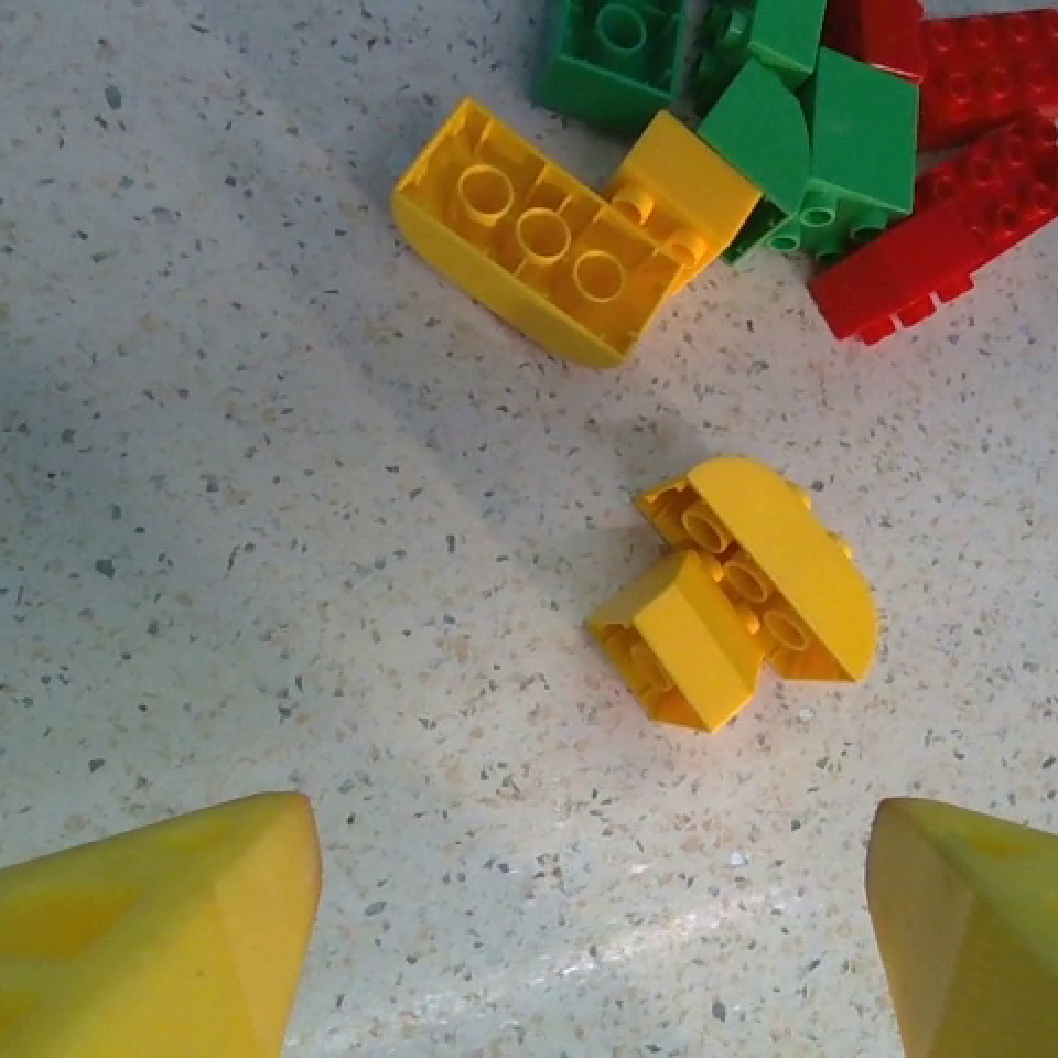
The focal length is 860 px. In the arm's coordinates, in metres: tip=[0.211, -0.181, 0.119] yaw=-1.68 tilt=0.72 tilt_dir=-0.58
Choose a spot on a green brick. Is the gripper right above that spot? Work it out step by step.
Green brick: pixel (611, 60)
Spot straight below the gripper: (416, 751)
Gap right in the picture ≈ 0.038 m
Gap up in the picture ≈ 0.168 m
Picture right, in the arm's axes = (cos(yaw), sin(yaw)) = (cos(-1.68), sin(-1.68)) = (-0.109, -0.994)
Picture up, in the arm's axes = (-sin(yaw), cos(yaw)) = (0.994, -0.109)
Move = gap right × picture right + gap up × picture up = 0.038 × (-0.109, -0.994) + 0.168 × (0.994, -0.109) = (0.163, -0.056) m
New position = tip + move = (0.211, -0.181) + (0.163, -0.056) = (0.374, -0.237) m
Length of the move = √(0.163² + (-0.056)²) = 0.172 m
Lined up (within 0.02 m)? 0.172 ≥ 0.02, so no
